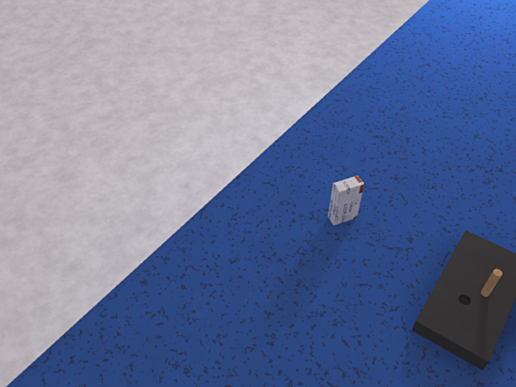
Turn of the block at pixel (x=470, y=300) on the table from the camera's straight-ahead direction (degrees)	35
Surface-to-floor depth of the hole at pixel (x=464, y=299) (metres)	0.005
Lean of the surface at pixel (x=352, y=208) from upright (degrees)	0
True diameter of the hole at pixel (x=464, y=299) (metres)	0.014
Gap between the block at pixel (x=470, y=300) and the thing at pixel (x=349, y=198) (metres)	0.127
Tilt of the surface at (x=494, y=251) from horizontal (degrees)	0
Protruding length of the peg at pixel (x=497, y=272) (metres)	0.042
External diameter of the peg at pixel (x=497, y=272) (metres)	0.009
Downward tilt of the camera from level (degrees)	48
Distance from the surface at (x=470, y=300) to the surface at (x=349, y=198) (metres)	0.182
